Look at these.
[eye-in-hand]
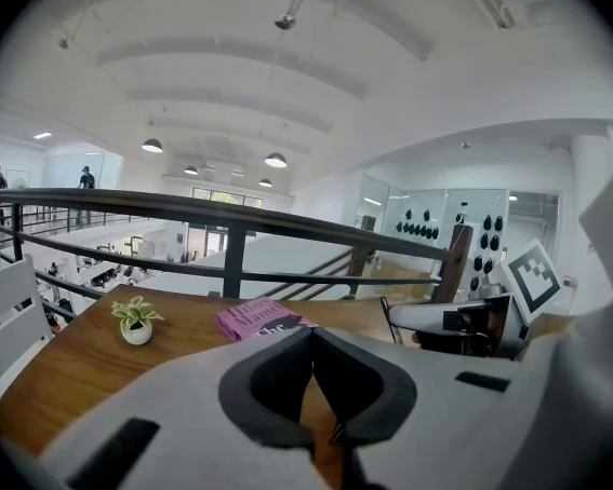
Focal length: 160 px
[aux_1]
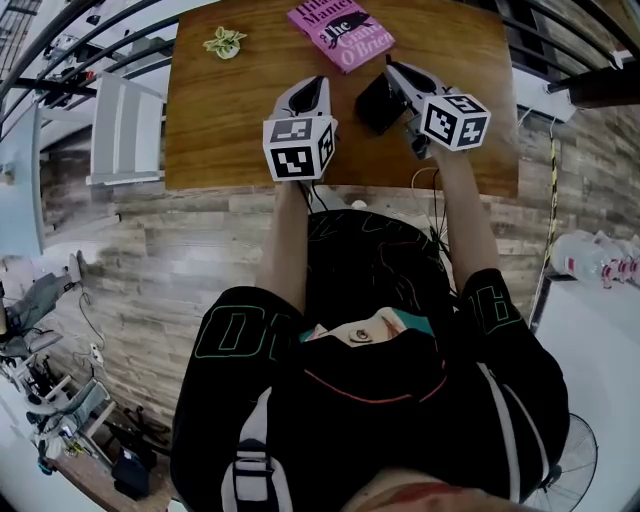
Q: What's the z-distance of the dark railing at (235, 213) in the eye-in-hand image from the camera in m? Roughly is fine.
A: 0.5
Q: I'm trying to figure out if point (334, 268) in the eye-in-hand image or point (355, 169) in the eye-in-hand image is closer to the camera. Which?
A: point (334, 268) in the eye-in-hand image
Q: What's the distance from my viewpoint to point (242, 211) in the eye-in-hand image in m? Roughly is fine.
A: 0.5
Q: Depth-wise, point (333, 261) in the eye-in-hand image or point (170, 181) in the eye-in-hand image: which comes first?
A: point (333, 261) in the eye-in-hand image
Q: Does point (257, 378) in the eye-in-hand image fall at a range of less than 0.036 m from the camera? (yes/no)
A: no
